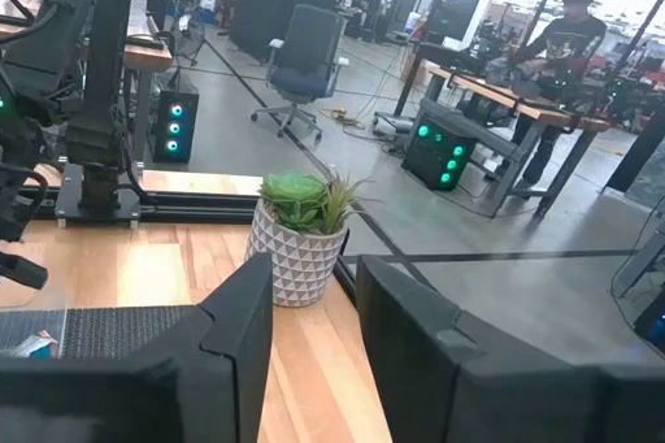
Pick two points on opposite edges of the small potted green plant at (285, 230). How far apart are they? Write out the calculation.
True size ≈ 12.1 cm
Opposite edges: (253, 220), (340, 249)
Apparent size = √((340 − 253)² + (249 − 220)²) = 92 px
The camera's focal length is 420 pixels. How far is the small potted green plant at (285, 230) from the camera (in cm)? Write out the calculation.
Distance = focal length × true size ÷ apparent size = 420 × 12.1 ÷ 92 = 55.2 cm
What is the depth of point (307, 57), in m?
3.489
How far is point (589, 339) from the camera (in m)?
2.141
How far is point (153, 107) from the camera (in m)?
2.589
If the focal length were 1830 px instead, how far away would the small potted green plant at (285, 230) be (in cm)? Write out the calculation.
Distance = focal length × true size ÷ apparent size = 1830 × 12.1 ÷ 92 = 240.7 cm
